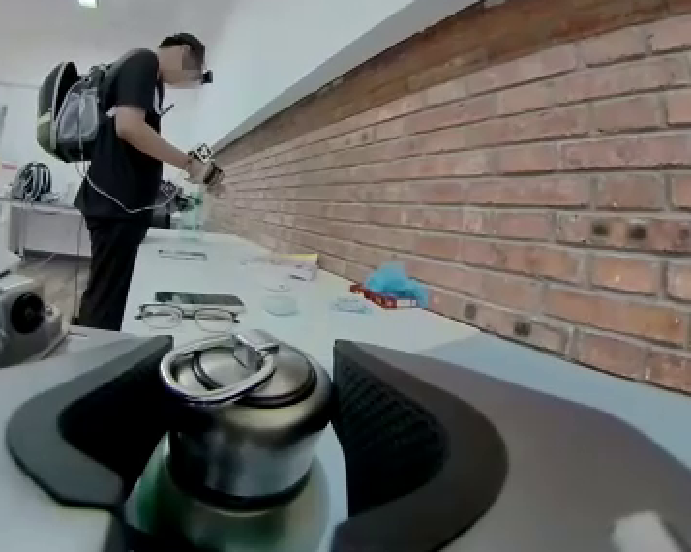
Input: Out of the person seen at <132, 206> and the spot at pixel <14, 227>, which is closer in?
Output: person seen at <132, 206>
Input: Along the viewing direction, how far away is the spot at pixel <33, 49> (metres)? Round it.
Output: 1.39
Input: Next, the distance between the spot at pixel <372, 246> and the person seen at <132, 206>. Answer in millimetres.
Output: 757
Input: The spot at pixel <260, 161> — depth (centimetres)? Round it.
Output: 142
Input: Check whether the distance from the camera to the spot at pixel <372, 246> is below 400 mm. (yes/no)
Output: No.
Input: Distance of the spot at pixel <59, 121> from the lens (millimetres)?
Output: 573
